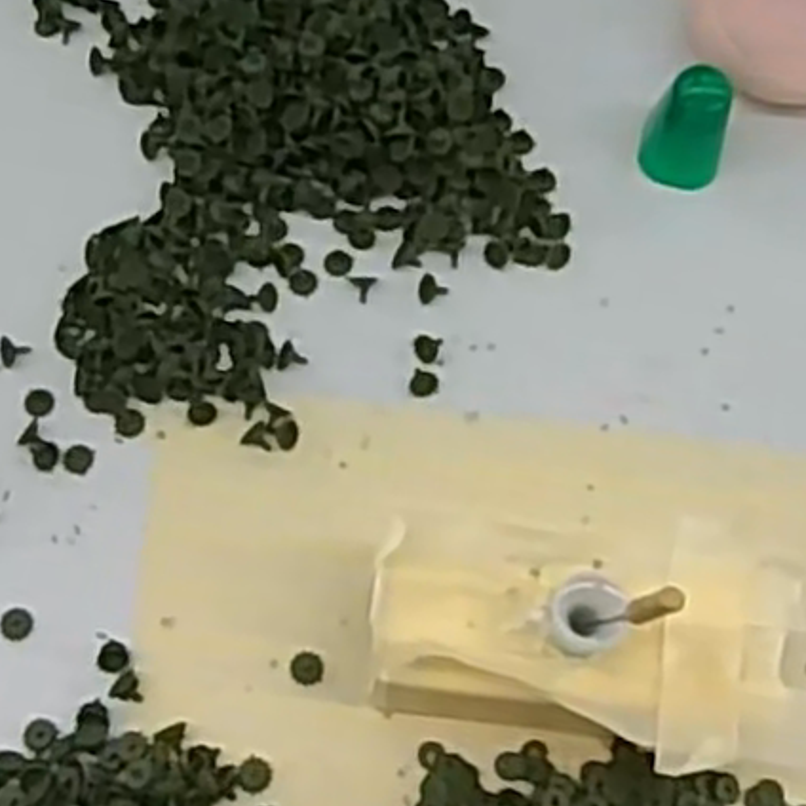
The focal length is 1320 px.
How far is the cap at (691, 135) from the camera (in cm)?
32.9
